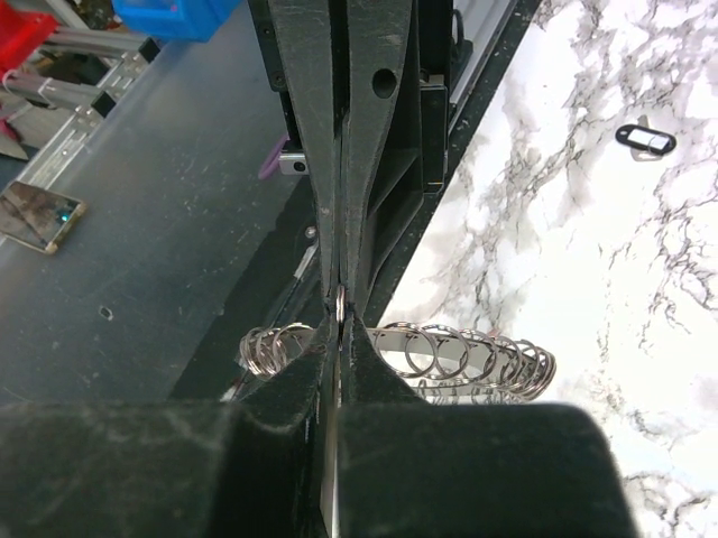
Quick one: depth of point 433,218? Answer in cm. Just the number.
41.5
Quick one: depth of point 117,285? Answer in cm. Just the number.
49.0
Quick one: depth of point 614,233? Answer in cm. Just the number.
36.0
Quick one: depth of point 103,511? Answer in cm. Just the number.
3.0
